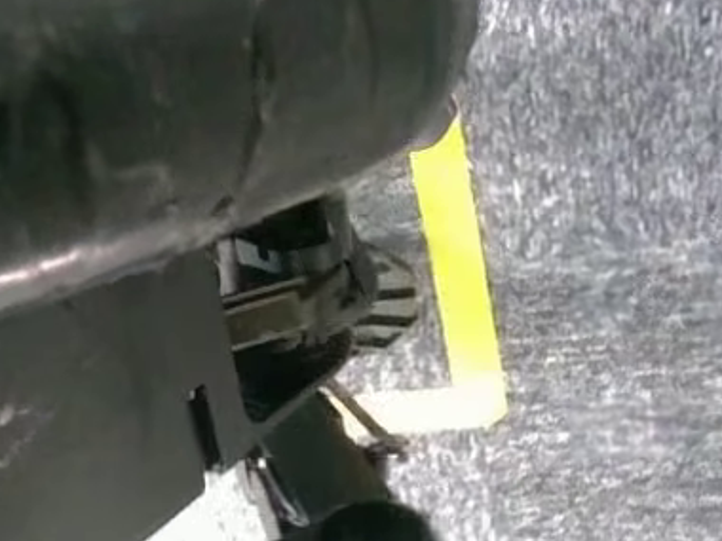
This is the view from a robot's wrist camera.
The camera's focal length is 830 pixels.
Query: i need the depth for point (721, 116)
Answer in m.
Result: 0.297 m, roughly.
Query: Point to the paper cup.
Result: The camera can't see the paper cup from here.
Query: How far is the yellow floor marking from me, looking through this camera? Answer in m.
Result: Looks like 0.331 m.
